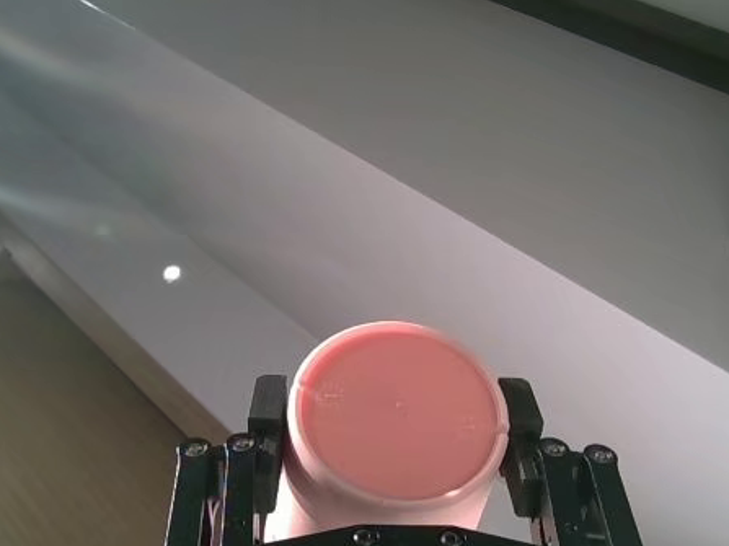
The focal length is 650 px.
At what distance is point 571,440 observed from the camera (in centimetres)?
79.1

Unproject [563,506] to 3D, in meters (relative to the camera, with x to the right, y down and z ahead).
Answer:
(0.045, 0.052, 0.141)

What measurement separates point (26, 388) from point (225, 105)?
2.356 ft

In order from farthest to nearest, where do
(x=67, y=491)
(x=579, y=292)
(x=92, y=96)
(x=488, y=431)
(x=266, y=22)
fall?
(x=92, y=96), (x=67, y=491), (x=266, y=22), (x=579, y=292), (x=488, y=431)

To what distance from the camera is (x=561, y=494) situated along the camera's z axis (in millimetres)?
144

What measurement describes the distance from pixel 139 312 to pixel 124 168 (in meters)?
0.331

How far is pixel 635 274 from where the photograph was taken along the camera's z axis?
629 millimetres

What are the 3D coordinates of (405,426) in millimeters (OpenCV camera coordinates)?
(10, 38, 157)

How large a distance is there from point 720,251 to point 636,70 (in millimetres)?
310

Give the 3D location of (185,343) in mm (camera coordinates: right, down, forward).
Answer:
(-348, 137, 1230)

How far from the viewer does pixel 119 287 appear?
134.0 cm

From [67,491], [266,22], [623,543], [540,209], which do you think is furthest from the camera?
[67,491]

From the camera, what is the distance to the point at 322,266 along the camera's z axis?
3.285ft

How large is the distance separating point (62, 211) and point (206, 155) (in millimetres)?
647

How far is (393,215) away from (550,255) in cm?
20.2

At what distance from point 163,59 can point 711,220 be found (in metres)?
0.755

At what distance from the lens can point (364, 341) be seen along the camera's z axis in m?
0.175

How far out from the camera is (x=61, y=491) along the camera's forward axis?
1.054 metres

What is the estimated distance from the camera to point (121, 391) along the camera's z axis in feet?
4.014

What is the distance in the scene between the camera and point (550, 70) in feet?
2.790

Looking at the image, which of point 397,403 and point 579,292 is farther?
point 579,292

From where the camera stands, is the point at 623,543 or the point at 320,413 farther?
the point at 320,413

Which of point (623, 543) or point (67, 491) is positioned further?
point (67, 491)
